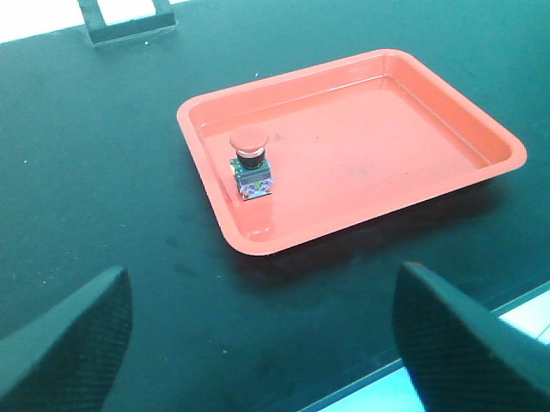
Point x=451, y=43 appears at a camera distance of 26.2 inches.
Looking through the camera, point x=55, y=362 is about 3.0 inches away.
Relative to the camera, point x=187, y=186 sits at a depth of 18.9 inches.
Point x=55, y=362 and point x=433, y=106 sit about 21.5 inches from each other.
Depth-wise, point x=286, y=200 exceeds point x=406, y=278 by 13.6 inches.
The 3D distance between point x=406, y=278 and point x=187, y=186 comes to 15.4 inches.
In this image, the depth of point x=349, y=305 is roughly 14.6 inches.
